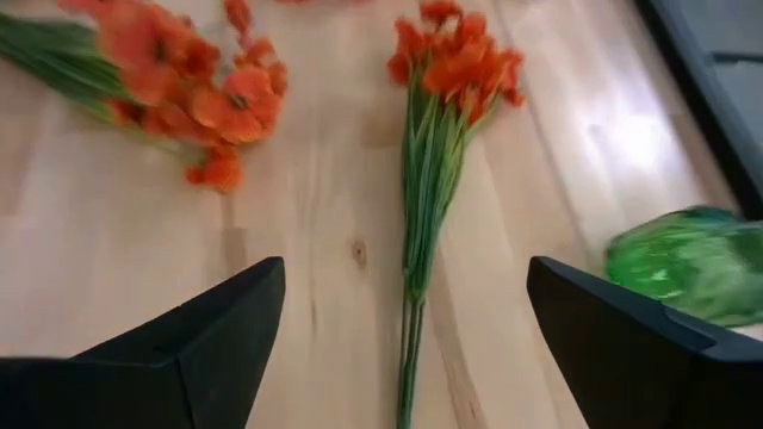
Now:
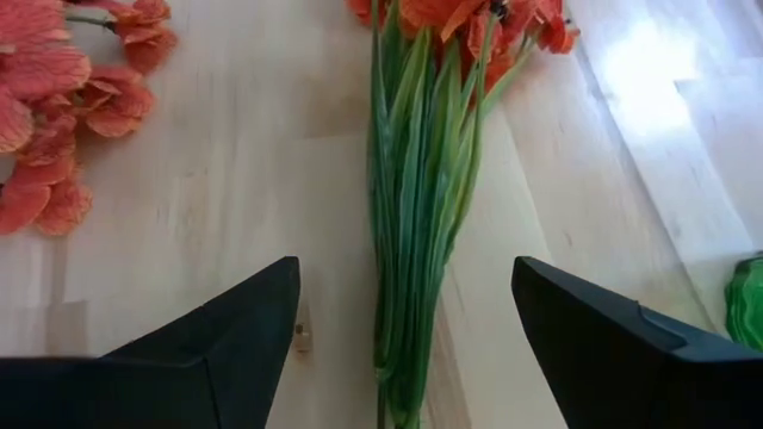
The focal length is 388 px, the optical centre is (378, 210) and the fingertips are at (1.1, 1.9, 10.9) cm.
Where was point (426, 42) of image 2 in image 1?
[436, 98]
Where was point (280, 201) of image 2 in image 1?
[350, 183]
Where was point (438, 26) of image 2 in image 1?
[443, 92]
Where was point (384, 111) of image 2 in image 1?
[413, 135]
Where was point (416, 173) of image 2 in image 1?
[429, 168]
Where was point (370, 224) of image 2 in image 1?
[401, 199]
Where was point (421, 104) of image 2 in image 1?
[435, 131]
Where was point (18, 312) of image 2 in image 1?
[209, 231]
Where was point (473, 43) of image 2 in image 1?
[462, 103]
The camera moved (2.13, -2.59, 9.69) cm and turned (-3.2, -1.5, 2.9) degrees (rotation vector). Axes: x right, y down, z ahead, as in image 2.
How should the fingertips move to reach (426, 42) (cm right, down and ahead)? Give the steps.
Match in image 1: (436, 98)
Lens distortion: small
With the camera's turn undone = (436, 98) rotated by (3.2, 1.5, -2.9) degrees = (441, 70)
Disparity in y = 70 − 42 = 28 px
Pixels from centre = 70 − 210 = -140 px
Depth = (focal length × move down − pixels from centre × move ahead) ÷ disparity = (388 × (-2.59) − (-140) × 9.69) ÷ 28 = (-1004.92 − (-1356.6)) ÷ 28 = 351.68 ÷ 28 = 12.6 cm
Right of the camera = (x − centre x) × depth ÷ focal length = (426 − 378) × 12.6 ÷ 388 = 1.6 cm
Down from the camera = (y − centre y) × depth ÷ focal length = (42 − 210) × 12.6 ÷ 388 = -5.5 cm
From the fingertips = (right, down, depth) − fingertips = (1.6, -5.5, 12.6) − (1.1, 1.9, 10.9) = (0.5, -7.4, 1.7) cm
Between the fingers? no
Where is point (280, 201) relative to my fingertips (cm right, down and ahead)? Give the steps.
Match in image 1: (350, 183)
Lens distortion: small
With the camera's turn undone = (350, 183) rotated by (3.2, 1.5, -2.9) degrees = (358, 162)
Disparity in x = 358 − 280 = 78 px
Pixels from centre = 358 − 378 = -20 px
Depth = (focal length × move right − pixels from centre × move ahead) ÷ disparity = (388 × 2.13 − (-20) × 9.69) ÷ 78 = (826.44 − (-193.8)) ÷ 78 = 1020.24 ÷ 78 = 13.1 cm
Right of the camera = (x − centre x) × depth ÷ focal length = (280 − 378) × 13.1 ÷ 388 = -3.3 cm
Down from the camera = (y − centre y) × depth ÷ focal length = (201 − 210) × 13.1 ÷ 388 = -0.3 cm
From the fingertips = (right, down, depth) − fingertips = (-3.3, -0.3, 13.1) − (1.1, 1.9, 10.9) = (-4.4, -2.2, 2.2) cm
Between the fingers? no
